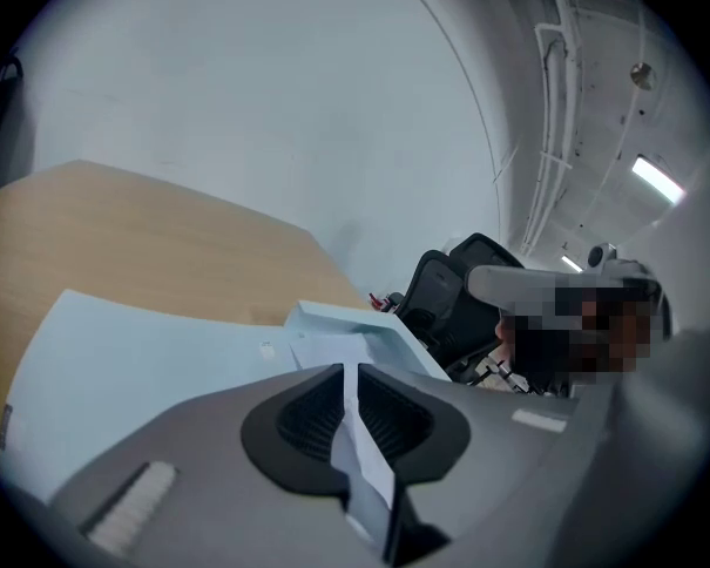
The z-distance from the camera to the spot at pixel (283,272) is 0.395 m.
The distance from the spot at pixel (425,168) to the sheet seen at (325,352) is 1.157 m.
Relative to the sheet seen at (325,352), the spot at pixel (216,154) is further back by 0.166 m.
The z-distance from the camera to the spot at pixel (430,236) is 1.410 m.
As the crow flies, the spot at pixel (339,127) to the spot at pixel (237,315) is 0.770 m.
